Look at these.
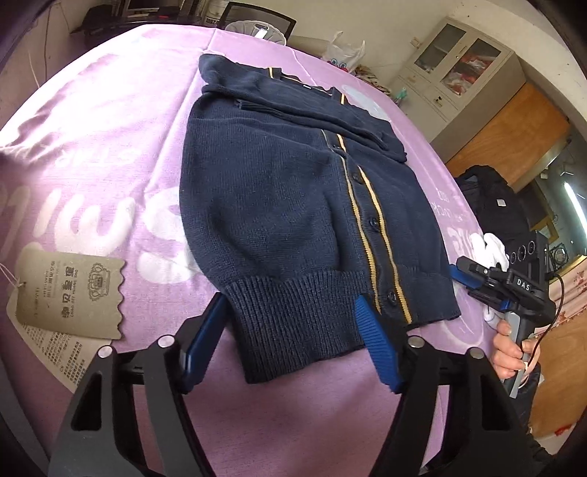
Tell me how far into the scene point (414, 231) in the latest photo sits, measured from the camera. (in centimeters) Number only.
23.3

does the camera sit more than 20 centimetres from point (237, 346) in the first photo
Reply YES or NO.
NO

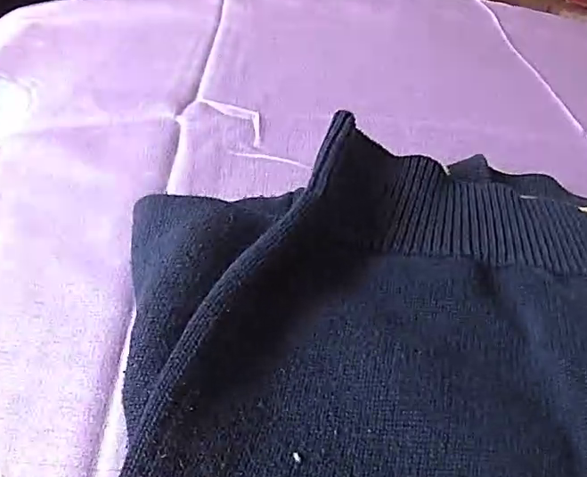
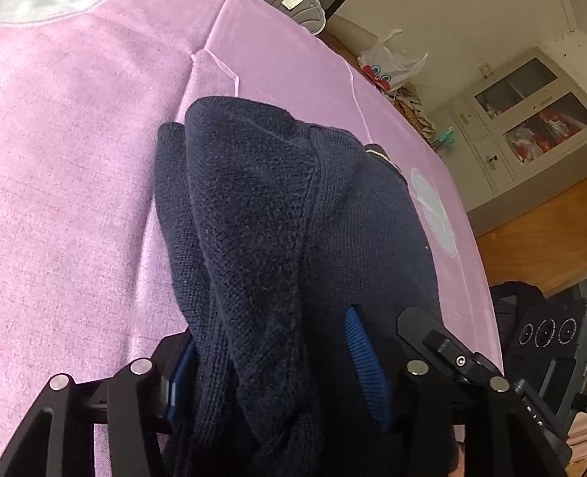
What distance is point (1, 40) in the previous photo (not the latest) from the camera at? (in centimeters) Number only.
43.5

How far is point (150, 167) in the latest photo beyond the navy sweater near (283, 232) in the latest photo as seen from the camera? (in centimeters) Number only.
2.3

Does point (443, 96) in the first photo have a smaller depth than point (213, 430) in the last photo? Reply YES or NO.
NO

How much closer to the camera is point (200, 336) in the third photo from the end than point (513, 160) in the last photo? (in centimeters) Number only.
121.6

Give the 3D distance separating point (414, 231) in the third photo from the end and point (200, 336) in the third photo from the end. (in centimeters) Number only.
24.0

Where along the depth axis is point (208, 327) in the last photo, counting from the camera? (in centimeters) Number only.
9.0

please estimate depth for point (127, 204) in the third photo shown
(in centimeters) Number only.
11.7

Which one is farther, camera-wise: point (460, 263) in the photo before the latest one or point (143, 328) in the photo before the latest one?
point (460, 263) in the photo before the latest one

